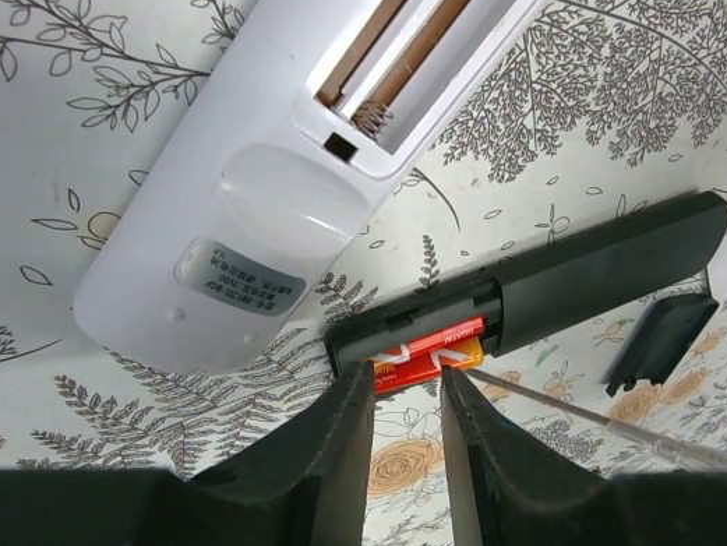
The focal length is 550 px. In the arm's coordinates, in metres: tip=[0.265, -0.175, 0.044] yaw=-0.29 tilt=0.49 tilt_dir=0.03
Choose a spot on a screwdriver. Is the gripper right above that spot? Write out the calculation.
Screwdriver: at (688, 455)
Spot straight below the gripper: (377, 331)
Gap right in the image ≈ 0.076 m
Gap up in the image ≈ -0.031 m
Image right, in the arm's axes = (cos(yaw), sin(yaw)) = (cos(-0.29), sin(-0.29)) = (0.958, -0.286)
Image up, in the arm's axes = (-sin(yaw), cos(yaw)) = (0.286, 0.958)
Move = gap right × image right + gap up × image up = 0.076 × (0.958, -0.286) + (-0.031) × (0.286, 0.958) = (0.064, -0.051) m
New position = tip + move = (0.265, -0.175) + (0.064, -0.051) = (0.329, -0.226) m
Distance to move = √(0.064² + (-0.051)²) = 0.082 m
Lined up (within 0.02 m)? 0.082 ≥ 0.02, so no
